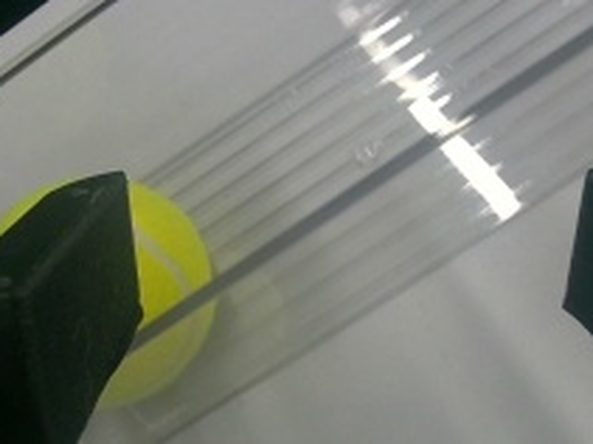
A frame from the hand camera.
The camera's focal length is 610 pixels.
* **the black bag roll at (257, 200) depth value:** not in this picture
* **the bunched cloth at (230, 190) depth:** not in view
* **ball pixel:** (172, 268)
